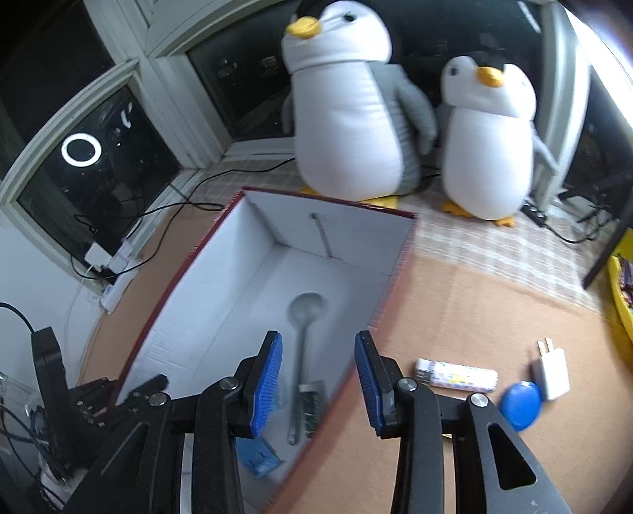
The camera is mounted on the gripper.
**Question:** What's farther from the viewpoint: point <493, 354> or the box at <253, 277>?
A. point <493, 354>
B. the box at <253, 277>
**Answer:** B.

**Question:** How much extra depth does point <153, 145> have over point <369, 164>?
A. 18.2 cm
B. 36.8 cm
**Answer:** A.

**Question:** Work out how far the box at <253, 277> is from point <493, 354>.
A. 56.2 cm
B. 15.1 cm
C. 108.6 cm
D. 29.1 cm
**Answer:** D.

